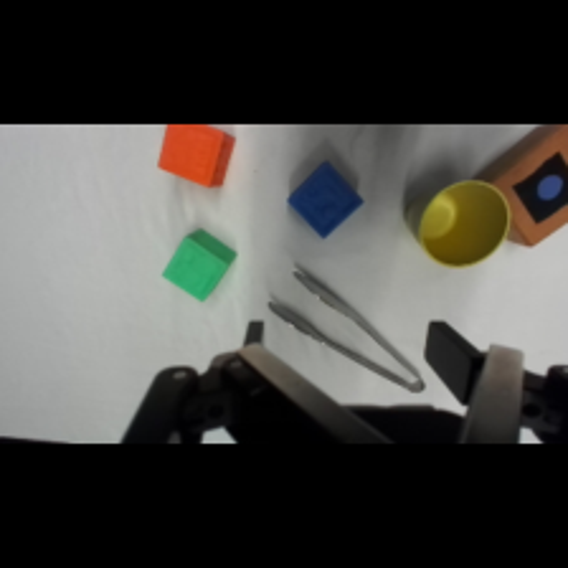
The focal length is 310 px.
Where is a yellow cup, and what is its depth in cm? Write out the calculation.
Position in the image: (465, 224)
Edge pixels: (418, 241), (508, 208)
Size in the image = √((508 − 418)² + (241 − 208)²) = 96 px
Real size ≈ 9.4 cm
Distance = focal length × real size ÷ size in the image = 310 × 9.4 ÷ 96 = 30.4 cm
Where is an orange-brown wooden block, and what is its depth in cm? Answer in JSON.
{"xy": [533, 173], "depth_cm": 29.8}
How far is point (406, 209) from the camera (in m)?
0.343
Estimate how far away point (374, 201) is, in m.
0.351
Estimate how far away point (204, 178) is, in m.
0.310
